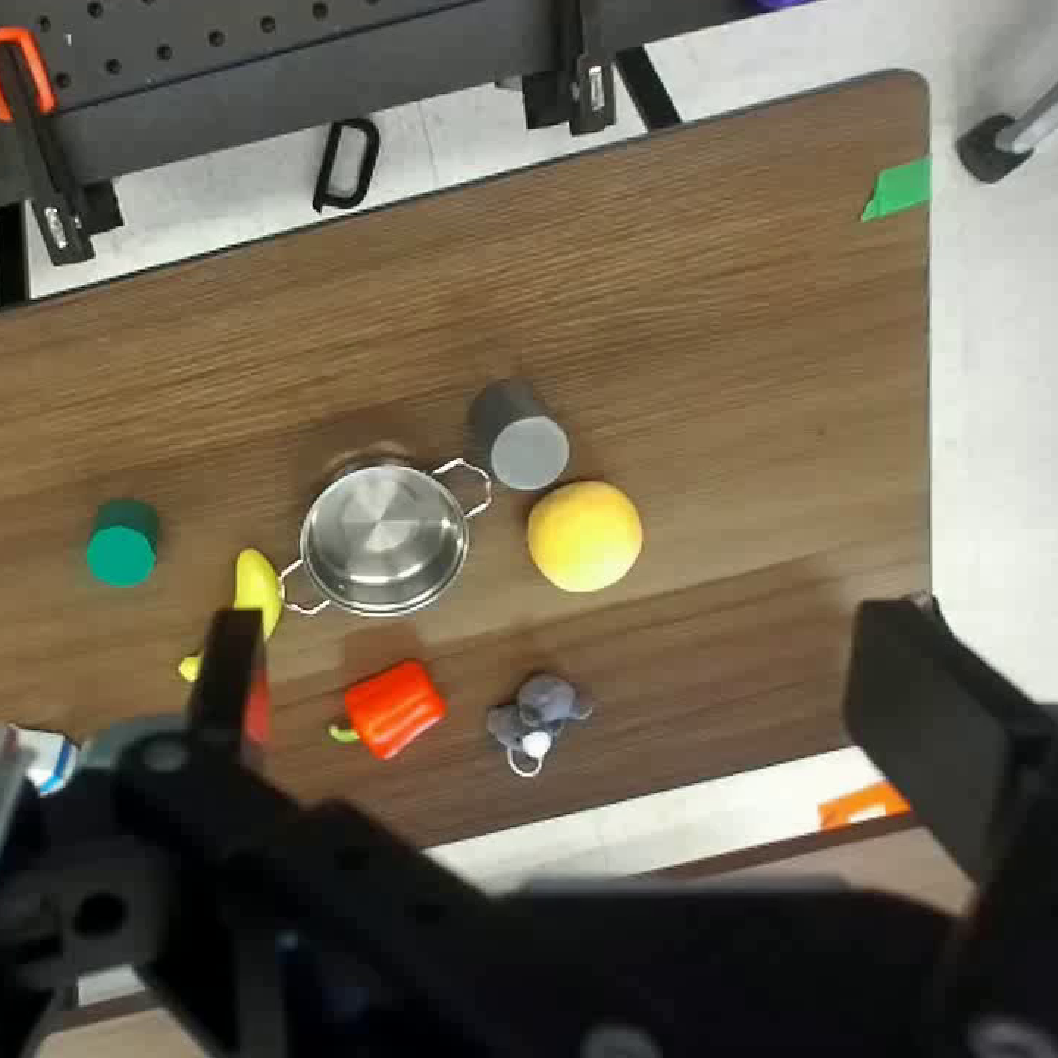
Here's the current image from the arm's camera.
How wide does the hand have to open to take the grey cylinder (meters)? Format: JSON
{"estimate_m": 0.045}

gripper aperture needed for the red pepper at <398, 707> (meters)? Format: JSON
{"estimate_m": 0.058}

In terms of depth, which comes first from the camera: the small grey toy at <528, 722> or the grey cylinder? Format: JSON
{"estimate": "grey cylinder"}

